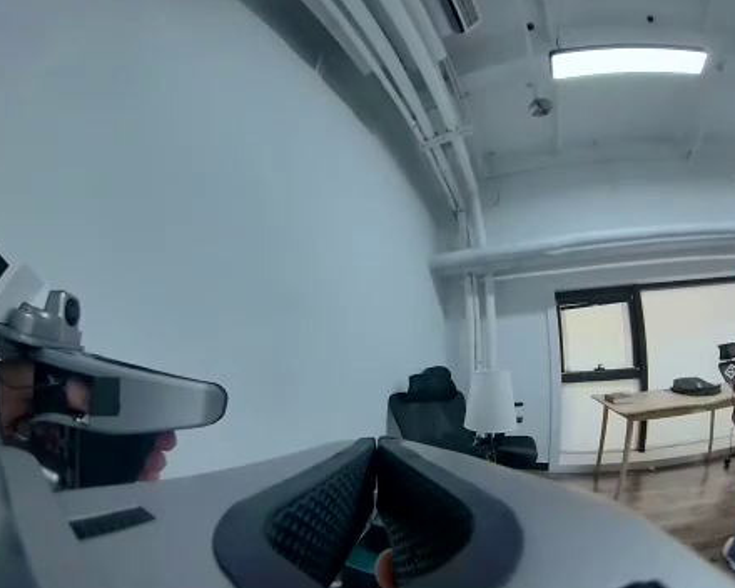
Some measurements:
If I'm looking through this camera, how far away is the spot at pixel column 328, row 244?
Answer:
Roughly 113.5 centimeters from the viewpoint.
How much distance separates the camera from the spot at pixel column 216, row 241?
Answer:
68.8 centimeters or so.
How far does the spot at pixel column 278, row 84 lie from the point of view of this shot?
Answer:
Depth: 93.0 centimeters.
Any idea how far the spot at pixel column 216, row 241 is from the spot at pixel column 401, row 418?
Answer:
That's roughly 128.0 centimeters.
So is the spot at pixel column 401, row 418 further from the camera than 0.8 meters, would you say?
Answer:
Yes.
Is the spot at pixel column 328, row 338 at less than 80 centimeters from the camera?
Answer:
No.
